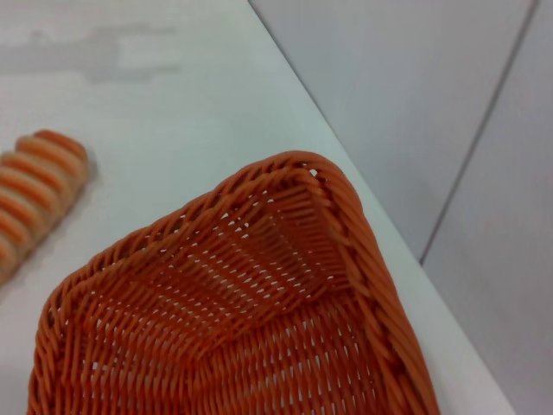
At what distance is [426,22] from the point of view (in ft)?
1.055

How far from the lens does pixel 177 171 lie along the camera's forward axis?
47.0cm

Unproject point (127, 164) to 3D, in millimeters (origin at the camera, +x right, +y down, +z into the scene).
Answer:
(-139, -40, 471)

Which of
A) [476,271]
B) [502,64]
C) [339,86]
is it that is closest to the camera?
[502,64]

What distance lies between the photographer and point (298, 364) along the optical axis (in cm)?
33.7

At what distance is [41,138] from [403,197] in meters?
0.291

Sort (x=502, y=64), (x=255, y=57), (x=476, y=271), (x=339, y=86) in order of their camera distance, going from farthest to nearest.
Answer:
(x=255, y=57)
(x=339, y=86)
(x=476, y=271)
(x=502, y=64)

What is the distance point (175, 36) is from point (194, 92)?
101 mm

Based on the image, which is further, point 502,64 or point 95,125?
point 95,125

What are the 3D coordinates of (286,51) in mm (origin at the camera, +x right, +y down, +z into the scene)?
(4, -174, 580)

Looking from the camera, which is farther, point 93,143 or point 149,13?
point 149,13

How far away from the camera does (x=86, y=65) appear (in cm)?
55.7

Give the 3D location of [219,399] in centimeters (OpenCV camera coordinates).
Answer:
(-4.0, 12.2, 33.5)

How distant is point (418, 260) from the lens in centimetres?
41.8

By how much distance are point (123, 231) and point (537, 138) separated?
30.6cm

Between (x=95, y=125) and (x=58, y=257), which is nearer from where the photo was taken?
(x=58, y=257)

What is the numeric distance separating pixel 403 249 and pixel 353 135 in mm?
113

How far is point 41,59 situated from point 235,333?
38.6cm

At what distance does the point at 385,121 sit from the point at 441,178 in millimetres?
75

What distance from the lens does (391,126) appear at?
0.399 meters

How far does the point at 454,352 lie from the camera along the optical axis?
0.379 m

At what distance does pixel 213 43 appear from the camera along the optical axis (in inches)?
23.61

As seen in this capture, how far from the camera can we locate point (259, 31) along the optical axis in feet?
2.041
